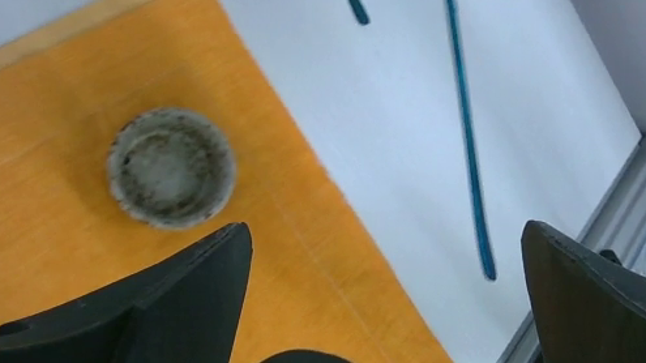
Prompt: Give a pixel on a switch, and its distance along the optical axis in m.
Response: Not in view

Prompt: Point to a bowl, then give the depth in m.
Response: (x=170, y=166), 0.325 m

